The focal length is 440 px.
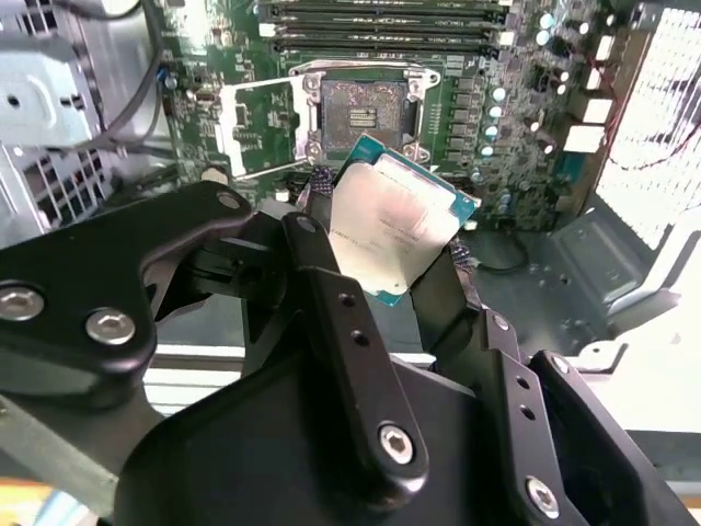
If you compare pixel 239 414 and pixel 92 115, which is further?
pixel 92 115

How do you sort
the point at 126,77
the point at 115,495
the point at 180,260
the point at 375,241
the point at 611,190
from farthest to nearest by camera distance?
the point at 126,77, the point at 611,190, the point at 375,241, the point at 180,260, the point at 115,495

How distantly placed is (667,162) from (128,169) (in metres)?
0.38

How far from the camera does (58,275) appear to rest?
0.06 meters

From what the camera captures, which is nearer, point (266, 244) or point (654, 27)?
point (266, 244)

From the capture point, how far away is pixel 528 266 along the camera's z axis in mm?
322

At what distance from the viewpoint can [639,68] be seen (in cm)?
25.5

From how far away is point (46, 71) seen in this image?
221 millimetres

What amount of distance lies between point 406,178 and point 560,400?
3.00 inches

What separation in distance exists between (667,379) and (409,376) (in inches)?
9.43

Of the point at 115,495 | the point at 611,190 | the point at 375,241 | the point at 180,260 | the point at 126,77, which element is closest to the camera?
the point at 115,495

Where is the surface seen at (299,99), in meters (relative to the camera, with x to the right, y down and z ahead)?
(-0.034, -0.111, 0.299)

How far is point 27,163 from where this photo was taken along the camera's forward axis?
0.27 m

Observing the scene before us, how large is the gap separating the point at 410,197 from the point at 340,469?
9.4 cm

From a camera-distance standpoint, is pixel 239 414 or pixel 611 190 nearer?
pixel 239 414

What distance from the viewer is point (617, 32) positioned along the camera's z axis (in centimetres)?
26.8

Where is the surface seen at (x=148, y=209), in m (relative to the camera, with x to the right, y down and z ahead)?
(-0.040, -0.010, 0.087)

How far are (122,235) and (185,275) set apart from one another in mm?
24

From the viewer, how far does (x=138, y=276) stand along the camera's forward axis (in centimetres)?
7.1

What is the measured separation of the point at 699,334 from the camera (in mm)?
230

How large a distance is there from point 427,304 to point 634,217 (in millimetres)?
187

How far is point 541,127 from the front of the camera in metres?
0.31

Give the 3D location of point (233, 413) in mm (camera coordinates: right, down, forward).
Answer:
(-16, 22, 61)
